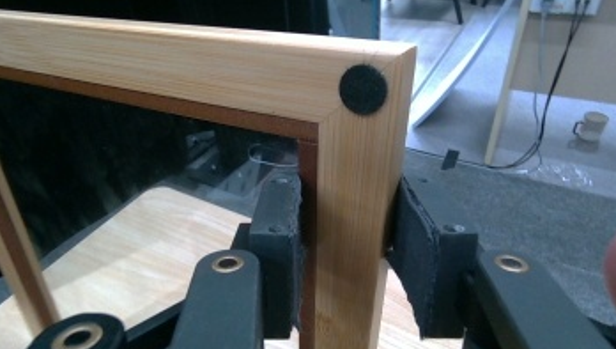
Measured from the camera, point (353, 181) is 8.6 centimeters away.
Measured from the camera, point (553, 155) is 153.2 centimeters away.
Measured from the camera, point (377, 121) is 7.9 centimeters away.
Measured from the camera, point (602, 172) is 142.3 centimeters away.
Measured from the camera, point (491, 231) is 124.8 centimeters away.
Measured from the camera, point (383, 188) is 8.4 centimeters away.
